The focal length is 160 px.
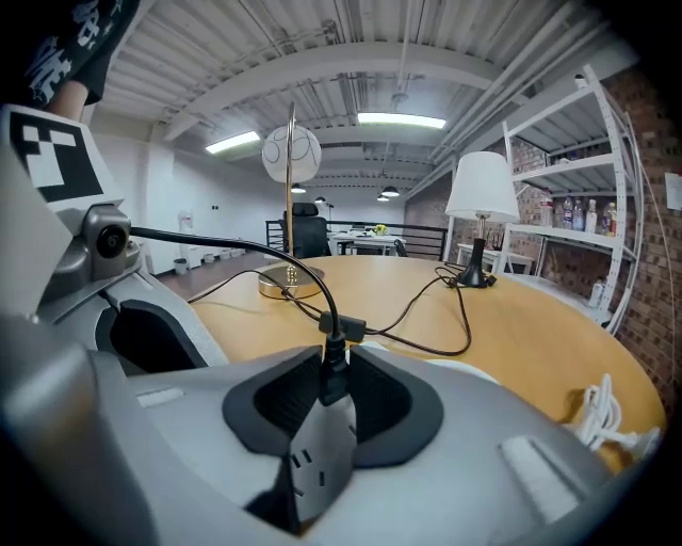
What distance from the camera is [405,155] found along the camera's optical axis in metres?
2.862

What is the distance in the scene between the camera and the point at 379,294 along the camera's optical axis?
12.57 inches

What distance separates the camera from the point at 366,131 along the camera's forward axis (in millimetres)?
2261

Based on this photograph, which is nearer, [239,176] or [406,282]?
[406,282]

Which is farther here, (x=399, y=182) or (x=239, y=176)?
(x=399, y=182)

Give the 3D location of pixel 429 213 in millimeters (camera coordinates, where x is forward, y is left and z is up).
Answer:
(3688, -2300, 1407)

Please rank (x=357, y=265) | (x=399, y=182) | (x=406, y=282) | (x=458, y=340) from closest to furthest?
(x=458, y=340), (x=406, y=282), (x=357, y=265), (x=399, y=182)

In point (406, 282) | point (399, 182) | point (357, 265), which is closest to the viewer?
point (406, 282)

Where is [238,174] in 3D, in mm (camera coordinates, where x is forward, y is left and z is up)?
(3377, 2656, 2441)

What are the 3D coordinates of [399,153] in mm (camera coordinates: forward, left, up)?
(2865, -1246, 2463)

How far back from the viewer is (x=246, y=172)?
11.877ft

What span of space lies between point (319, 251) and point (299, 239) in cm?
23.8

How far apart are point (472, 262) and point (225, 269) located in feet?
11.550

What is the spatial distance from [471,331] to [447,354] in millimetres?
83

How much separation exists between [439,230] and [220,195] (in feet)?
15.819

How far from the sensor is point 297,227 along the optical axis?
1624 mm

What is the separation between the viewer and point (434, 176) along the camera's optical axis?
3245 mm

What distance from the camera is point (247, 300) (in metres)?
0.269

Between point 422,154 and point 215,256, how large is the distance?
5.207 metres

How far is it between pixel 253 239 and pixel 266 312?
15.892 feet

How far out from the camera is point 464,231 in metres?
2.284

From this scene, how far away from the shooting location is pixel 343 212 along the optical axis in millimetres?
4672

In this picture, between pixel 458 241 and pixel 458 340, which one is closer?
pixel 458 340
